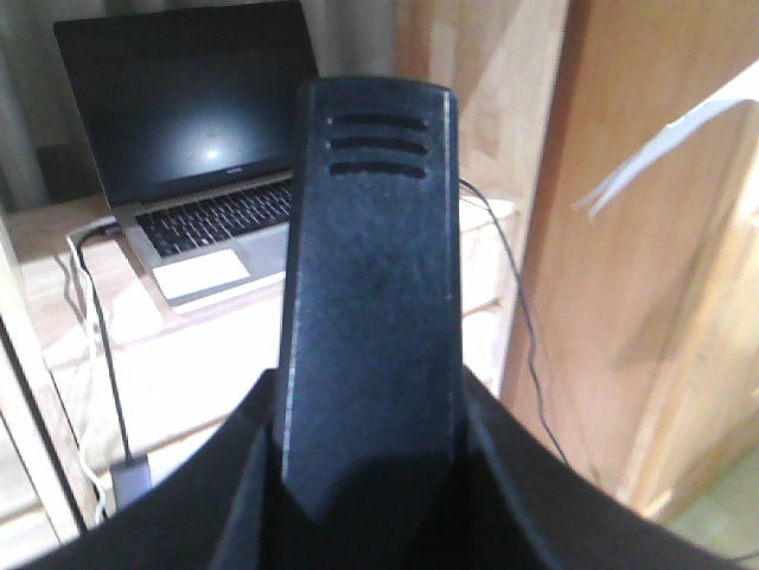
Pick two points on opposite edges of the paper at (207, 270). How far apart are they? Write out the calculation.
True span ~ 8.3 cm
Edge pixels: (159, 284), (240, 261)
Apparent span = sqrt((240 - 159)**2 + (284 - 261)**2) = 84 px
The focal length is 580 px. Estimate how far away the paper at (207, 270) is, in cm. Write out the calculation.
Distance = focal length * true span / apparent span = 580 * 8.3 / 84 = 57.3 cm
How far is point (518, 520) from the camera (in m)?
0.077
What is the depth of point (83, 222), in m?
0.717
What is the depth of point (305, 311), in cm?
9.8
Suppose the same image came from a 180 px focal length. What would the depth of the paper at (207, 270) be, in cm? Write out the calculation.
Distance = focal length * true span / apparent span = 180 * 8.3 / 84 = 17.8 cm
